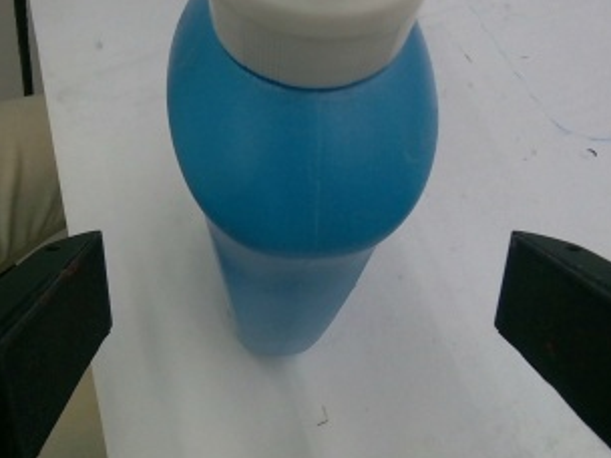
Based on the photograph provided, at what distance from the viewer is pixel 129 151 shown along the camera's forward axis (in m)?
0.25

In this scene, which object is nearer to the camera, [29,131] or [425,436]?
[425,436]

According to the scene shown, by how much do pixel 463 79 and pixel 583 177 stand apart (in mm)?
94

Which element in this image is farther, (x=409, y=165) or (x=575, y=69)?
(x=575, y=69)

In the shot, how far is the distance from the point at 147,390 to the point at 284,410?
6.6cm

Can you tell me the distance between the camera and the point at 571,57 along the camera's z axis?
1.029ft

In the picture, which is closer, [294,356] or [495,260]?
[294,356]

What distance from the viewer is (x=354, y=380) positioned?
0.713 feet

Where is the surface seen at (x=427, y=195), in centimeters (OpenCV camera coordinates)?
(6.9, -1.9, 26.1)

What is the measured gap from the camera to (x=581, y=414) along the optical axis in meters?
0.08

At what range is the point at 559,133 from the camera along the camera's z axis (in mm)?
288

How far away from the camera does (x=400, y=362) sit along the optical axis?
223mm

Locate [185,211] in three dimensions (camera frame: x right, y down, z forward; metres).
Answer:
(-0.068, -0.010, 0.241)

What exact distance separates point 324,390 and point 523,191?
0.538ft

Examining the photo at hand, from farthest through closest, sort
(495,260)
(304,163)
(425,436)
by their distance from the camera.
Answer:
(495,260) → (425,436) → (304,163)

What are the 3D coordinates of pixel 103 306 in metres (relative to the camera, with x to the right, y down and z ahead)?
(-0.043, 0.016, 0.088)

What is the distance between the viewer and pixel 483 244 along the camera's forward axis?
253mm

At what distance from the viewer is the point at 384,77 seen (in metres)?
0.07

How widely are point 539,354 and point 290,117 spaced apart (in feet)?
0.22

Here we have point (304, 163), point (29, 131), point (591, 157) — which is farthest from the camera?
point (29, 131)

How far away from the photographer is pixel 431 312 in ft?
0.77

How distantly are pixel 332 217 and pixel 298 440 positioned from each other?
0.544 ft

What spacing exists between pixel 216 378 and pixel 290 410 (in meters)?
0.04
